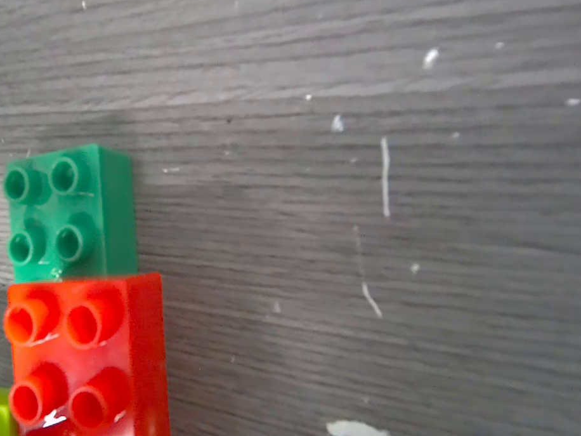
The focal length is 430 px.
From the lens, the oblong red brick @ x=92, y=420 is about 79 mm away.
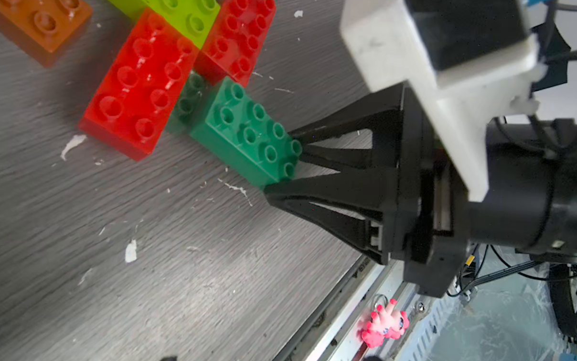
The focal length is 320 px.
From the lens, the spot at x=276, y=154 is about 187 mm away.
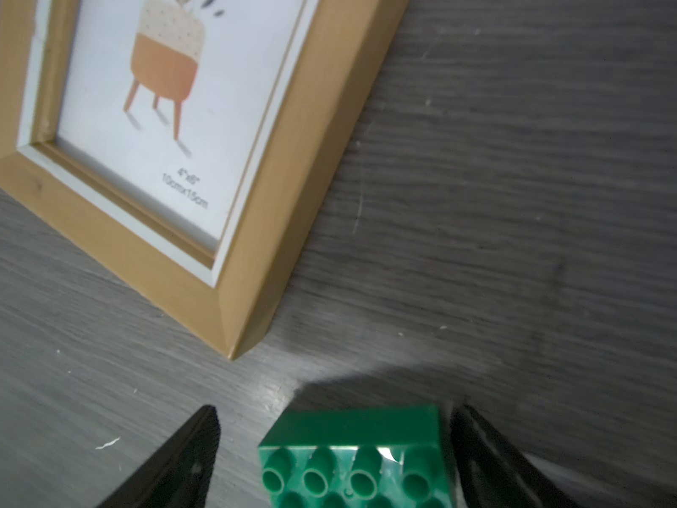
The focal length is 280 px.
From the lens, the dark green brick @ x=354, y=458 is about 90 mm away.
